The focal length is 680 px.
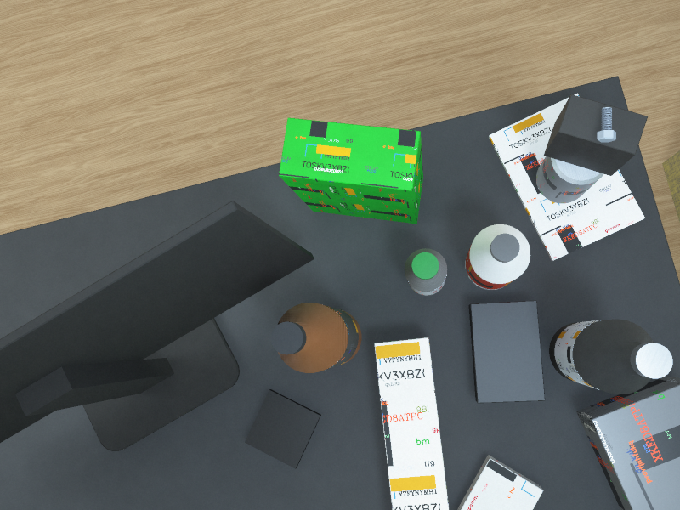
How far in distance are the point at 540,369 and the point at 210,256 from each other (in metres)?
0.458

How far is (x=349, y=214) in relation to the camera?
929 millimetres

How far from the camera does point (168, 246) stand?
521mm

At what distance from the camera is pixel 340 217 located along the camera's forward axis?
3.088ft

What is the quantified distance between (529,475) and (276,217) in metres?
0.475

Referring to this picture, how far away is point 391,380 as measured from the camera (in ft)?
2.760

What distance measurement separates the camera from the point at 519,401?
2.765 feet

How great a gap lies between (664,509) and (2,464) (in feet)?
2.831

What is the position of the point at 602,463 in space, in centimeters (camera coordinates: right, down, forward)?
(32.2, 25.7, 84.1)

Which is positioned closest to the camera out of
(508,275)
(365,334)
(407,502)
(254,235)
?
(254,235)

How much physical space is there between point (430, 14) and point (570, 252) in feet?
3.801

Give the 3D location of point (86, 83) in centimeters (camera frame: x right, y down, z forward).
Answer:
(-72.7, -49.1, 196.0)

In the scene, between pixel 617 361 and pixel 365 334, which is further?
pixel 365 334

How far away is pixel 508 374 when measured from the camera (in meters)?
0.848

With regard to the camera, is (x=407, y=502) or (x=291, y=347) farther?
(x=407, y=502)

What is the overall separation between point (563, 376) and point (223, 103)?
4.335 feet

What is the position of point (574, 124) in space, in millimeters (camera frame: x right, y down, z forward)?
(236, -131, 689)

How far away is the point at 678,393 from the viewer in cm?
77.8

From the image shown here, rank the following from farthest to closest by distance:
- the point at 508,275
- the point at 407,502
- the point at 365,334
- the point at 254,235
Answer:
1. the point at 365,334
2. the point at 407,502
3. the point at 508,275
4. the point at 254,235

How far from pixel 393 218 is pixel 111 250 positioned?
40.8 centimetres

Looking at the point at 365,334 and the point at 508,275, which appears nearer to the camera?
the point at 508,275

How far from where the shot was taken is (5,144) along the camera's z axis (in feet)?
6.471

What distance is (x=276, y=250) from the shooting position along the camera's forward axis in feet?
2.321
